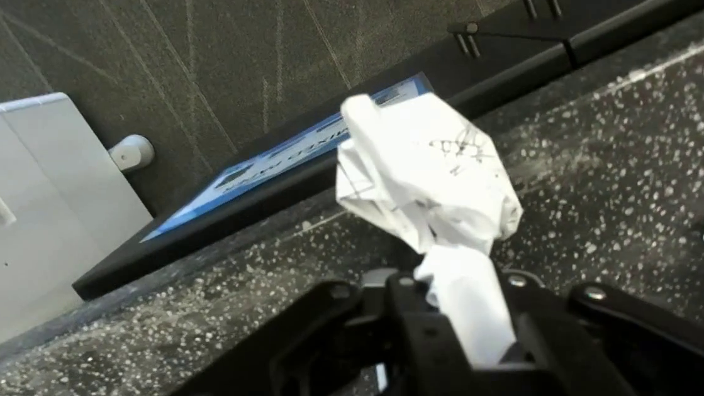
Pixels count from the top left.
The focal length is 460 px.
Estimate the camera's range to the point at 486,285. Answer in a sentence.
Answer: The distance between the lens and the point at 486,285 is 120 mm.
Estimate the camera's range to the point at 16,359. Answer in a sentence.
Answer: The distance between the lens and the point at 16,359 is 217 mm.
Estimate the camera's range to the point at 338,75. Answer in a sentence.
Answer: The distance between the lens and the point at 338,75 is 982 mm.
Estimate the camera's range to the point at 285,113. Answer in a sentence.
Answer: The distance between the lens and the point at 285,113 is 1023 mm.
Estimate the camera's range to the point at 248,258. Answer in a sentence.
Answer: The distance between the lens and the point at 248,258 is 187 mm.
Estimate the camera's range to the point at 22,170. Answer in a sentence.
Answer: The distance between the lens and the point at 22,170 is 829 mm.
